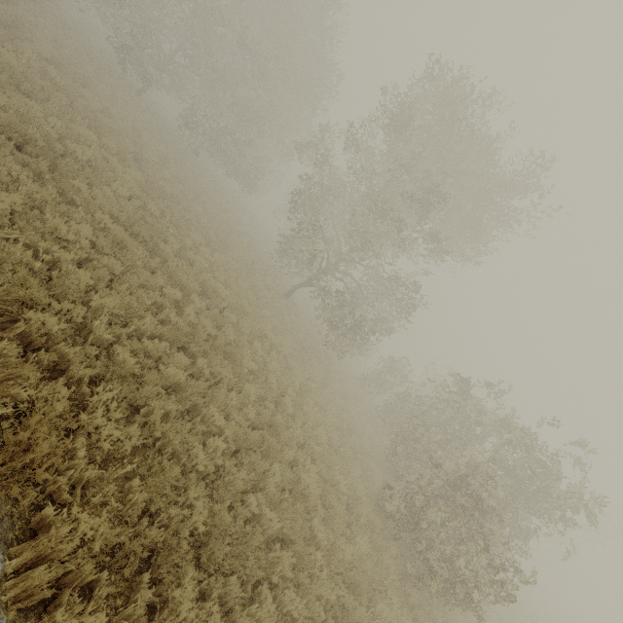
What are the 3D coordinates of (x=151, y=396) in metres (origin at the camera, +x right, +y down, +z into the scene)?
(-2.78, 1.48, 5.40)

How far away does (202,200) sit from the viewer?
20250mm

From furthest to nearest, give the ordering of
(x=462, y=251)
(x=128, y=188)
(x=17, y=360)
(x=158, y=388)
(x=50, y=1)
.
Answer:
1. (x=50, y=1)
2. (x=462, y=251)
3. (x=128, y=188)
4. (x=158, y=388)
5. (x=17, y=360)

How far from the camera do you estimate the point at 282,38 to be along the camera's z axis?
23750mm

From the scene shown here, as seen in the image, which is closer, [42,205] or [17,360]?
[17,360]

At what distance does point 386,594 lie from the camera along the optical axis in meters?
8.30

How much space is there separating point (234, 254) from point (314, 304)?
19.0 metres

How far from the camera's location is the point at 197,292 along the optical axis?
10.9 m

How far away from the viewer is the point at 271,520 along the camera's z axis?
635 centimetres

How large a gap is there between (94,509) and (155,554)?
3.20ft

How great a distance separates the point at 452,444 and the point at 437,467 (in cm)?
484

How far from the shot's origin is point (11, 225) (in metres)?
5.84

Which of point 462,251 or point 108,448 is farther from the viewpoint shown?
point 462,251

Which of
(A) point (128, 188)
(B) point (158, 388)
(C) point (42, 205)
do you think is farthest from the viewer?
(A) point (128, 188)

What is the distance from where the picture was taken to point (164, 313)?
305 inches

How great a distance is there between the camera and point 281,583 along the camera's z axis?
5.28 metres

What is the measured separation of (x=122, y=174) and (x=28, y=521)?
37.4 ft

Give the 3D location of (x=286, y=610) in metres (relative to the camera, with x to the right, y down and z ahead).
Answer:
(-0.42, 5.01, 5.21)

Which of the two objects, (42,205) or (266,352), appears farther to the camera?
(266,352)

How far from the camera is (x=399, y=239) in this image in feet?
49.6

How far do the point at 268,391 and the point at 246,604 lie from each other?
5509 mm

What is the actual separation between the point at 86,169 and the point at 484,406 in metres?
18.8

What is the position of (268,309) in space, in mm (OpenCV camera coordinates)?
(-2316, -130, 16656)
